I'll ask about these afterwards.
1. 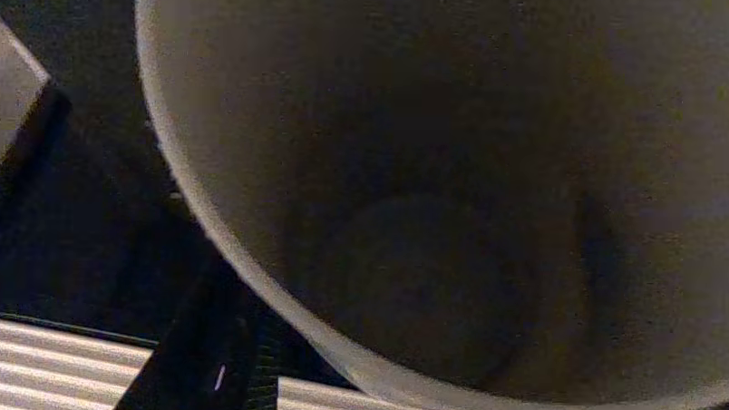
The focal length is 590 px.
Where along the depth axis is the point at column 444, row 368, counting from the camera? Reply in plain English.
11.9 centimetres or so.
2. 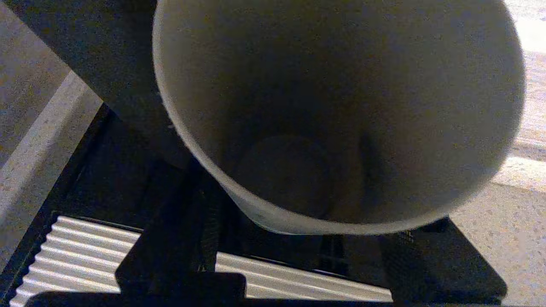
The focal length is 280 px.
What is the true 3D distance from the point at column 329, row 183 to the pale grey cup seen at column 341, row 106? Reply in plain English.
Roughly 4.0 centimetres.
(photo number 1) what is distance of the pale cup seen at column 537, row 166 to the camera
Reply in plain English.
It's about 10.5 centimetres away.
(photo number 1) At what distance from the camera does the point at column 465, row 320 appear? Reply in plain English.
12.4 centimetres or so.
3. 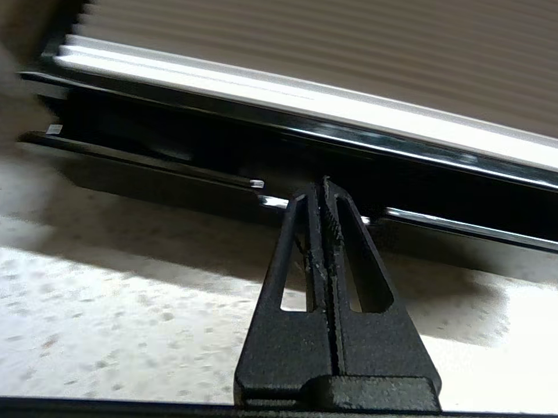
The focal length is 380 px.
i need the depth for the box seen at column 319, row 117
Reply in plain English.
The camera is 12.6 centimetres from the box seen at column 319, row 117.
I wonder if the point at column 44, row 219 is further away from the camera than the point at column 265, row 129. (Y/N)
Y
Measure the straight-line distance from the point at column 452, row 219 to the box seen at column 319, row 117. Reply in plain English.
Looks like 6.5 centimetres.
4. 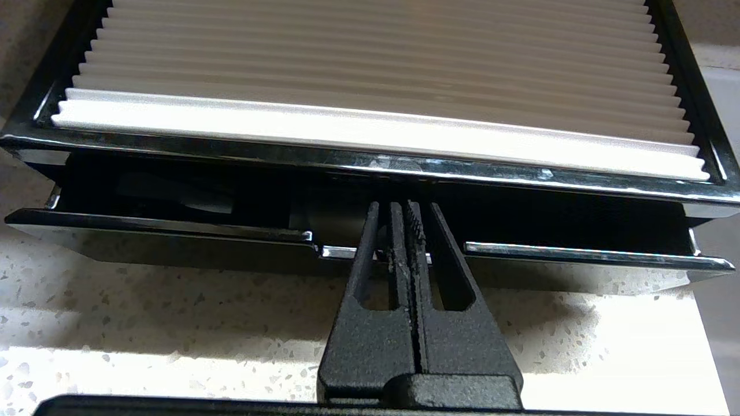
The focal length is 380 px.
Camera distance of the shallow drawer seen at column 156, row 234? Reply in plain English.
10.7 centimetres or so.
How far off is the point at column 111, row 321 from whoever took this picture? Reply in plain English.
14.4 centimetres, roughly.
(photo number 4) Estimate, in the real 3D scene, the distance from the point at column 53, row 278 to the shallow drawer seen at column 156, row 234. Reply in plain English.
Roughly 8.0 centimetres in a straight line.
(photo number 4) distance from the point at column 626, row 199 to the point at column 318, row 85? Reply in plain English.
Straight line: 9.8 centimetres.
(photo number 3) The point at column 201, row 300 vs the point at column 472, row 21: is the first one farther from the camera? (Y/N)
Y
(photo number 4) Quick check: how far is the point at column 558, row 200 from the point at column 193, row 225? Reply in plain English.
Approximately 10.8 centimetres.
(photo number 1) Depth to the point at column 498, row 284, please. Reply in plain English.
The point at column 498, row 284 sits about 12.6 centimetres away.
